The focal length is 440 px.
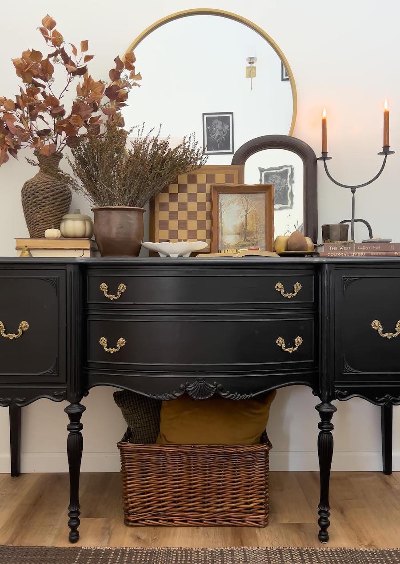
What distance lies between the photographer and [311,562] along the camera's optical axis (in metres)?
1.34

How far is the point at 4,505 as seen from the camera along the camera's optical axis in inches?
66.3

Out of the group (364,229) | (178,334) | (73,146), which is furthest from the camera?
(364,229)

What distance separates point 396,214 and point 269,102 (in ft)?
2.37

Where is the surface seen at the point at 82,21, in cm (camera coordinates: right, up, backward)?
(-50, 110, -186)

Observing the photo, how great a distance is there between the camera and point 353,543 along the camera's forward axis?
1.44m

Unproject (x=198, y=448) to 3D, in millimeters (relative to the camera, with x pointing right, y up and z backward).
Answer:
(-5, -578, -1534)

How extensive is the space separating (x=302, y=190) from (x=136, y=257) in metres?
0.75

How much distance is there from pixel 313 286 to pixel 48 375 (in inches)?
34.7

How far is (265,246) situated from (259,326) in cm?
47

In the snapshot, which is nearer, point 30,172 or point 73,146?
point 73,146

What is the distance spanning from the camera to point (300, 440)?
1953mm

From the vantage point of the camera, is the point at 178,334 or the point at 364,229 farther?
the point at 364,229

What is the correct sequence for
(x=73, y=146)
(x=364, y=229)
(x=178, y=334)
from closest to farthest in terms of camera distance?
(x=178, y=334)
(x=73, y=146)
(x=364, y=229)

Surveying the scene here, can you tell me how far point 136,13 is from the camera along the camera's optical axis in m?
1.85

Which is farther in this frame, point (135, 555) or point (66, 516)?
point (66, 516)

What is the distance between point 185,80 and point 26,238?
0.91 m

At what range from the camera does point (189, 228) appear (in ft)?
5.81

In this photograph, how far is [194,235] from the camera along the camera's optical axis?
1.77 m

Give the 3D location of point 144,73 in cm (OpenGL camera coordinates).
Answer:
(-23, 86, -182)

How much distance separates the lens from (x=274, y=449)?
196 cm

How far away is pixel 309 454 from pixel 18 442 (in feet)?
4.18

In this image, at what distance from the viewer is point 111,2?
6.07ft
